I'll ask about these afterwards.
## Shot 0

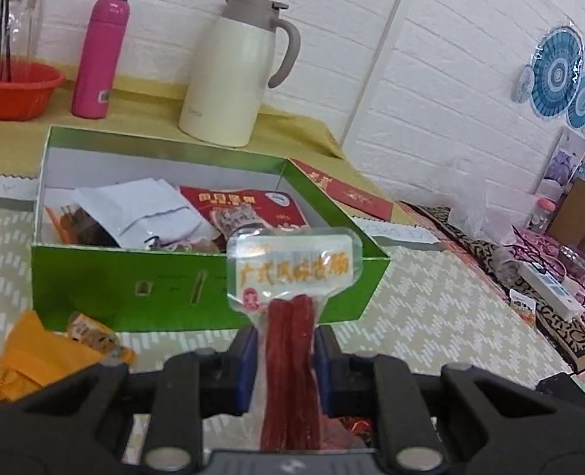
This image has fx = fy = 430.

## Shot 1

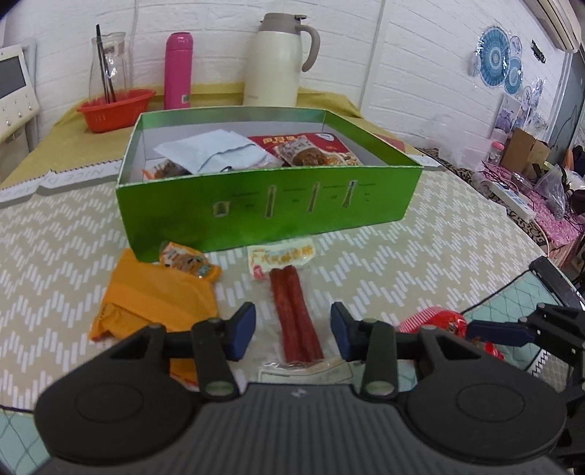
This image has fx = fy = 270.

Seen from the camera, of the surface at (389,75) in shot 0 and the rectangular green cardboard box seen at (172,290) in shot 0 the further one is the surface at (389,75) in shot 0.
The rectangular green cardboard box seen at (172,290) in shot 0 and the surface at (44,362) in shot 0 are 3.9 inches apart.
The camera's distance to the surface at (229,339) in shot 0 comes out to 12.0 inches.
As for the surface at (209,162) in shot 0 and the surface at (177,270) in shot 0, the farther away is the surface at (209,162) in shot 0.
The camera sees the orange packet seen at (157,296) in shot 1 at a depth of 5.5 inches.
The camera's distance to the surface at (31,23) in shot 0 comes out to 18.7 inches.
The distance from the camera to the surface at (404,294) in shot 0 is 18.0 inches.
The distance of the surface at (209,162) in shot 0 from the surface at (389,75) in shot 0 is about 23.4 inches.
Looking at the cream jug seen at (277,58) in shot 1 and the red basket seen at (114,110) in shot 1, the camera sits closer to the red basket.
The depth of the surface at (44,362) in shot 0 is 7.7 inches.
